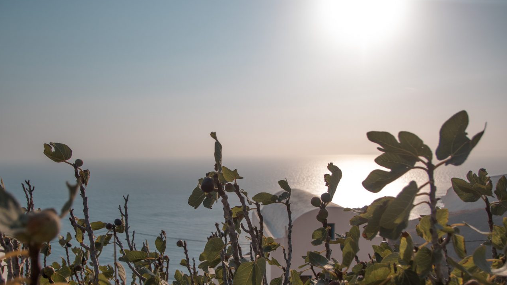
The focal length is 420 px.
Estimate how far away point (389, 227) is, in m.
0.634
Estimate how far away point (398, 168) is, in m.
0.634
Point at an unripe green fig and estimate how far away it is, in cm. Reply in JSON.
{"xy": [41, 227], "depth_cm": 40.8}
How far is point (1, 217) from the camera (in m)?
0.400
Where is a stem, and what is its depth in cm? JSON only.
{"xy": [88, 229], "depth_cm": 93.8}
